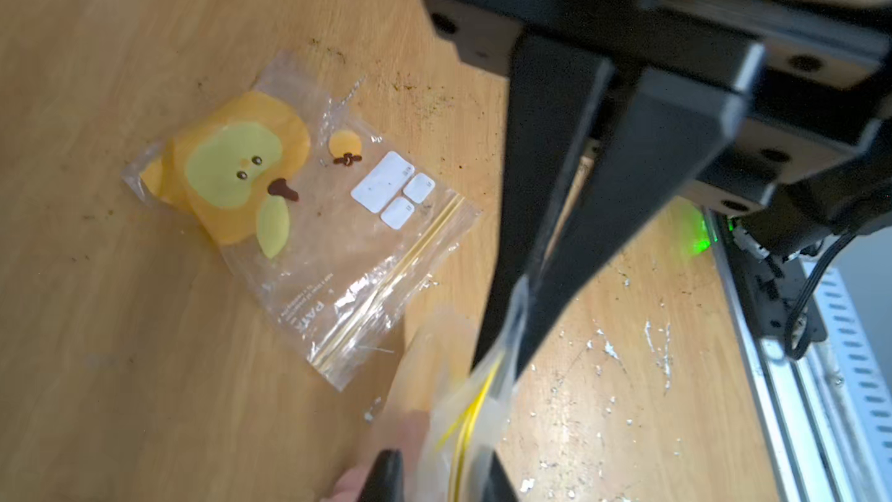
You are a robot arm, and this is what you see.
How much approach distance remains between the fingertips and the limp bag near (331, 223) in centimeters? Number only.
23.5
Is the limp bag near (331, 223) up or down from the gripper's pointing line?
down
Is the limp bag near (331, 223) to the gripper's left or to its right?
left
